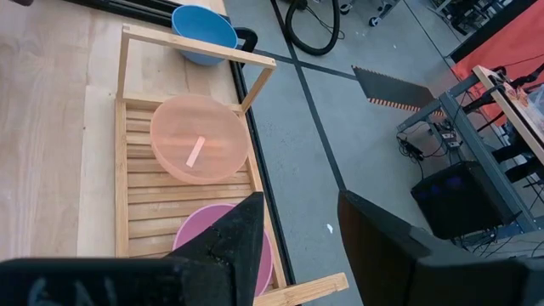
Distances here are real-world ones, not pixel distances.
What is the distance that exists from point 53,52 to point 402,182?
2322 mm

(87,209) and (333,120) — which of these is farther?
(333,120)

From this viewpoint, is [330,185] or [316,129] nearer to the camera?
[330,185]

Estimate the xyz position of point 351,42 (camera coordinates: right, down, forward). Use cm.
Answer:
(88.4, -127.1, 309.6)

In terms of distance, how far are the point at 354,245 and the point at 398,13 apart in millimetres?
5304

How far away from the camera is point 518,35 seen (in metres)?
3.684

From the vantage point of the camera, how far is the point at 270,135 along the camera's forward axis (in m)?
1.803

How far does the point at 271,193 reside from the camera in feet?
1.796

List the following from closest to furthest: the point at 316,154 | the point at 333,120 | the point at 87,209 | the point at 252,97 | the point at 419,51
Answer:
the point at 87,209 < the point at 252,97 < the point at 316,154 < the point at 333,120 < the point at 419,51

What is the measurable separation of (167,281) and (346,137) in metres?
2.237

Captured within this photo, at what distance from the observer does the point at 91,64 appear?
50.8 cm

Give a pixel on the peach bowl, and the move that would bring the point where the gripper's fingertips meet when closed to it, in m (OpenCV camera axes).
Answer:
(200,139), offset (-0.154, -0.048, 0.428)

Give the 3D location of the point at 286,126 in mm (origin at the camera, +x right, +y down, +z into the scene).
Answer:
(94, -202, 1921)

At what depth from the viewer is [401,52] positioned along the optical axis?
3.673 metres

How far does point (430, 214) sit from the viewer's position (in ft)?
7.000

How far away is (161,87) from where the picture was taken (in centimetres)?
55.9

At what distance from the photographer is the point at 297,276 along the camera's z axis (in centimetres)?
140.9

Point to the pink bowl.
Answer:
[191, 234]

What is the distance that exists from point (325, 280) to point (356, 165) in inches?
72.09
